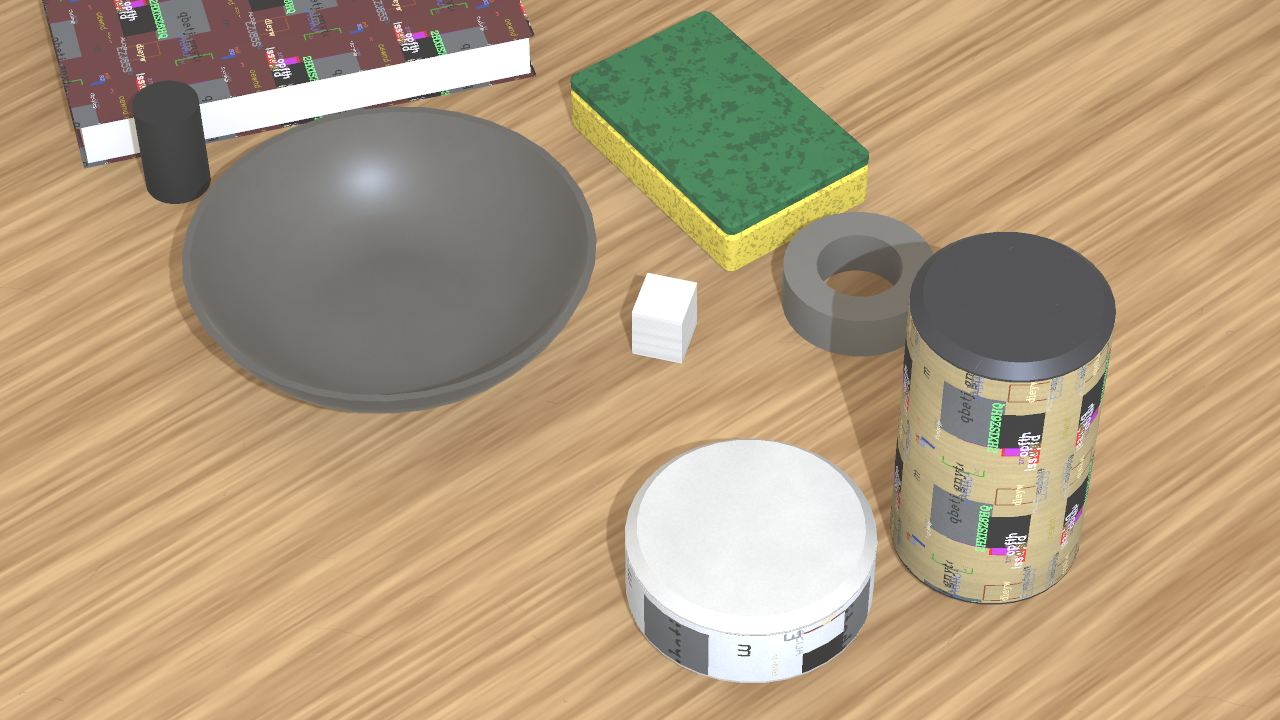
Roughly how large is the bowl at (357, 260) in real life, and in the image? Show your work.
Real span ≈ 14.9 cm
Edge pixels: (182, 260), (594, 260)
Span in pixels = 594 − 182 = 412 px
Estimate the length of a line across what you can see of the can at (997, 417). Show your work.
Real span ≈ 6.5 cm
Edge pixels: (900, 404), (1097, 432)
Span in pixels = √((1097 − 900)² + (432 − 404)²) = 199 px
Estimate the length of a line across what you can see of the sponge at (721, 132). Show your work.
Real span ≈ 7.3 cm
Edge pixels: (655, 203), (779, 73)
Span in pixels = √((779 − 655)² + (203 − 73)²) = 180 px
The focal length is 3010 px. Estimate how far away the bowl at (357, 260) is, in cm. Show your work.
Depth = focal length × real span ÷ span in pixels = 3010 × 14.9 ÷ 412 = 108.9 cm
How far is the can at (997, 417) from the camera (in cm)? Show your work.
Depth = focal length × real span ÷ span in pixels = 3010 × 6.5 ÷ 199 = 98.3 cm
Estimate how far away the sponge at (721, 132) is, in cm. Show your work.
Depth = focal length × real span ÷ span in pixels = 3010 × 7.3 ÷ 180 = 122.1 cm
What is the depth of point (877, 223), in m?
1.131
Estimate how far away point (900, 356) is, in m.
1.111
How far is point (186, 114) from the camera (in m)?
1.141
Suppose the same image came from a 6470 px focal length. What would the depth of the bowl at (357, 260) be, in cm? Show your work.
Depth = focal length × real span ÷ span in pixels = 6470 × 14.9 ÷ 412 = 234.0 cm
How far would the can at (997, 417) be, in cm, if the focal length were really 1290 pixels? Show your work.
Depth = focal length × real span ÷ span in pixels = 1290 × 6.5 ÷ 199 = 42.1 cm
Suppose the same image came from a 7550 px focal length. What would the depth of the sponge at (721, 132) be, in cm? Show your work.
Depth = focal length × real span ÷ span in pixels = 7550 × 7.3 ÷ 180 = 306.2 cm
